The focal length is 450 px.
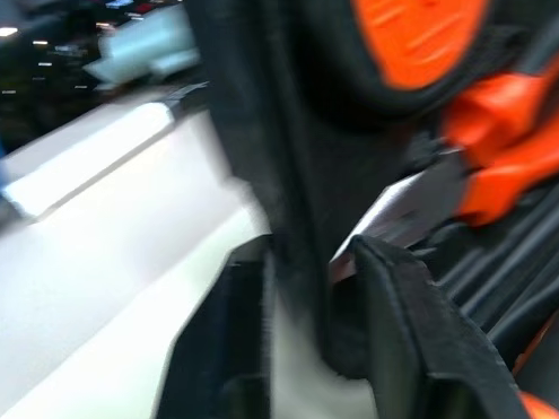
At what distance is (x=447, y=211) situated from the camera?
0.119 metres

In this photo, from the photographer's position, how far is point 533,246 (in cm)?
12.8

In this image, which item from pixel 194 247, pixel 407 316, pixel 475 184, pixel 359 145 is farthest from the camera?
pixel 194 247

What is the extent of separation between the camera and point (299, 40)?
7.1 cm

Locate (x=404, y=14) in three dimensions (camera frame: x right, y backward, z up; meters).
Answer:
(0.022, -0.081, 0.035)

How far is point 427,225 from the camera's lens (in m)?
0.117

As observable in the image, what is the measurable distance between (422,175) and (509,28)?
0.143 ft

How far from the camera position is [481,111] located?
4.46 inches

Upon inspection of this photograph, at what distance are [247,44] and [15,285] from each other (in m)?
0.253

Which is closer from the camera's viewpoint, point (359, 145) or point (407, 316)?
point (407, 316)

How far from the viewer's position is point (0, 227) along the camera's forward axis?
0.338 m

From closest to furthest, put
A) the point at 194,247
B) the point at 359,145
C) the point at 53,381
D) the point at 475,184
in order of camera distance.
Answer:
the point at 359,145, the point at 475,184, the point at 53,381, the point at 194,247

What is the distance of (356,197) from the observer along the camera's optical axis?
3.82 inches

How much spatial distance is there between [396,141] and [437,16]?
0.027 metres

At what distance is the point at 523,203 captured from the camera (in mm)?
132

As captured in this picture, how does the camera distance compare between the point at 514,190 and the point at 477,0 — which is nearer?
the point at 477,0

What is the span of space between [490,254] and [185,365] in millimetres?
96

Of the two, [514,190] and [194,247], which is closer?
[514,190]

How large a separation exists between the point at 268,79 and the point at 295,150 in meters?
0.013

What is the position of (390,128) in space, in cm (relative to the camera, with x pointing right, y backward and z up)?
(2.4, -9.7, 1.7)

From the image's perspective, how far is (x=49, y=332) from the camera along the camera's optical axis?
21.2cm

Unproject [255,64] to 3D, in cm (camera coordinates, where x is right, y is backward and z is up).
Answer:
(-0.4, -6.9, 2.2)

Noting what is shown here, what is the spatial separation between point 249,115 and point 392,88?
0.097 feet
